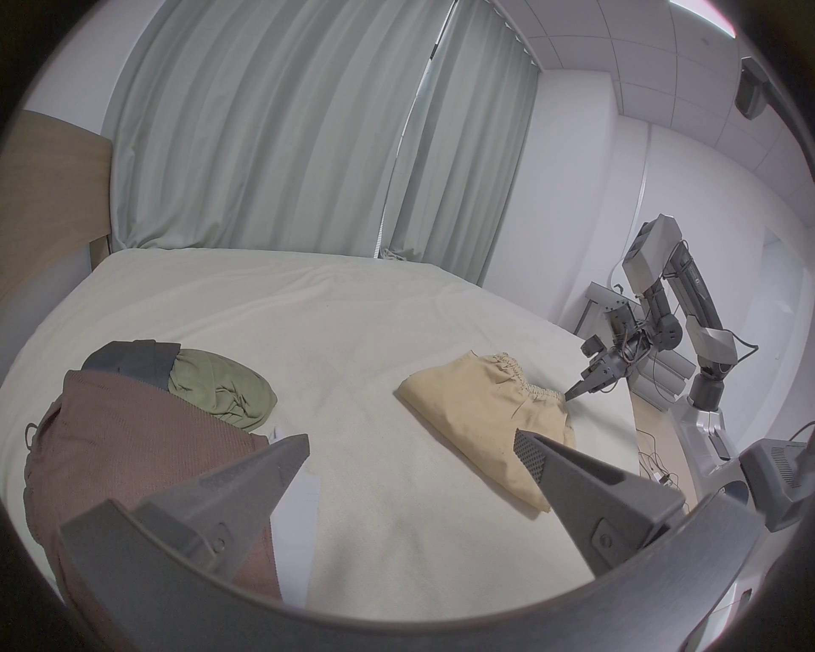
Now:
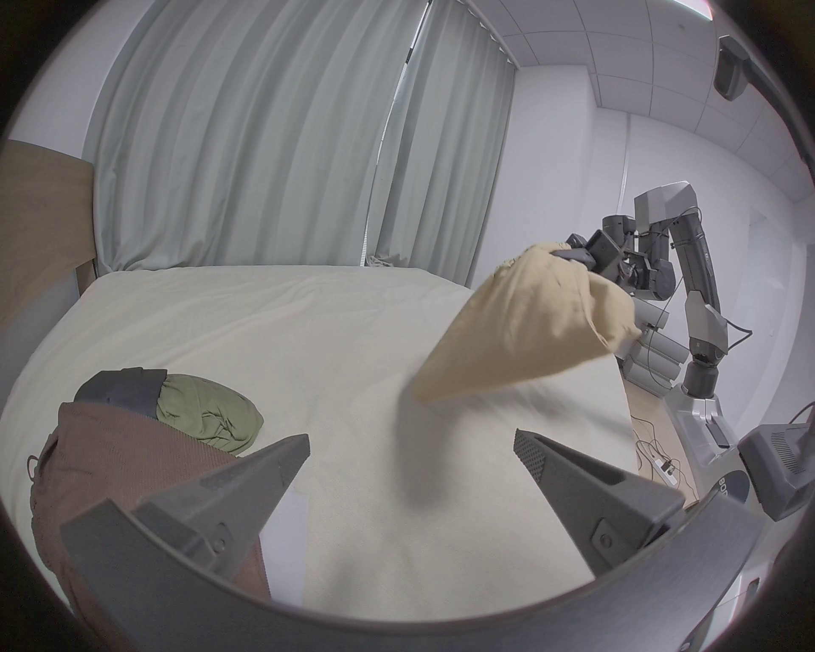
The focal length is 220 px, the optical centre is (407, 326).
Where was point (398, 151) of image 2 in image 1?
[418, 146]
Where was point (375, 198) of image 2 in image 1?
[393, 191]
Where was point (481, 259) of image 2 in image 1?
[495, 257]
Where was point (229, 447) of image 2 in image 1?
[242, 424]
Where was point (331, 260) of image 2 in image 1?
[345, 250]
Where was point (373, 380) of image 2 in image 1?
[387, 368]
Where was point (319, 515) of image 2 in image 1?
[330, 498]
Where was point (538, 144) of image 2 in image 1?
[558, 148]
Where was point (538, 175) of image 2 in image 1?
[556, 179]
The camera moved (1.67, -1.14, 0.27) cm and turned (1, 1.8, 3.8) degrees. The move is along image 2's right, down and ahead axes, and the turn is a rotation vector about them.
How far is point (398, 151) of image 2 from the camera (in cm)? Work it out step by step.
Match in image 1: (418, 146)
Lens distortion: too large to triangulate
Depth by eye: about 116.0 cm
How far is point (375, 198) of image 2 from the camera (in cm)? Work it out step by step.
Match in image 1: (393, 191)
Lens distortion: too large to triangulate
Depth by eye: about 123.8 cm
